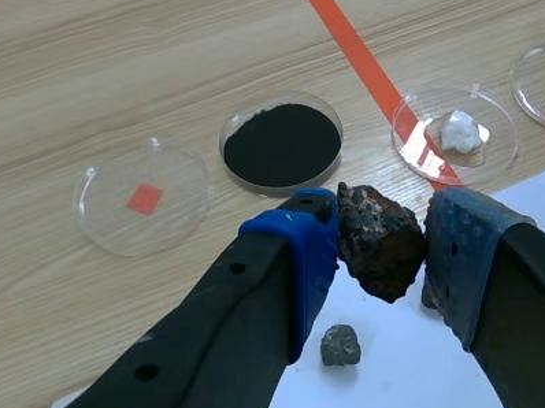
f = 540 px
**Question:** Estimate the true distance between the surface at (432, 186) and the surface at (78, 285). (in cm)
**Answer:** I'd say 23.9 centimetres.

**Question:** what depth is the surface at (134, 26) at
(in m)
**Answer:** It's roughly 0.483 metres from the lens.

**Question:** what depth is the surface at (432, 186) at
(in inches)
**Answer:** Maybe 14.2 inches.

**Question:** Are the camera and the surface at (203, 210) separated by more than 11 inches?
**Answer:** yep

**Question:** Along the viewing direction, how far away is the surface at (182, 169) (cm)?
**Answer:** 39.3 centimetres from the camera.

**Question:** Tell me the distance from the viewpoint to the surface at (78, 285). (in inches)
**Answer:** That's 13.9 inches.

